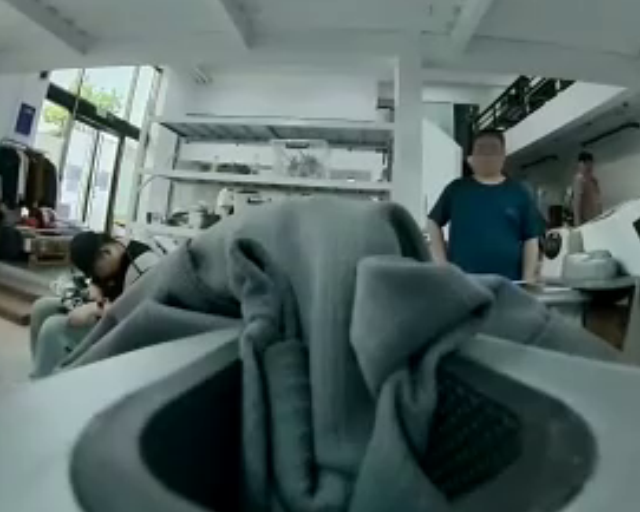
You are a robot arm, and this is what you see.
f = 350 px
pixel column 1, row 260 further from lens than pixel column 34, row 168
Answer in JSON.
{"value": false}
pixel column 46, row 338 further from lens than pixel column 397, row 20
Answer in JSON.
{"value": false}
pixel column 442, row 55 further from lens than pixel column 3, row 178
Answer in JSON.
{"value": false}
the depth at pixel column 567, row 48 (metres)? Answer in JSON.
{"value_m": 2.5}
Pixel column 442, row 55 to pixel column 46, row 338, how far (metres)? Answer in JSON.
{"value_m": 3.3}
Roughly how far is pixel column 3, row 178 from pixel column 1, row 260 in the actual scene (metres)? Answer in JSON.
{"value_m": 1.1}
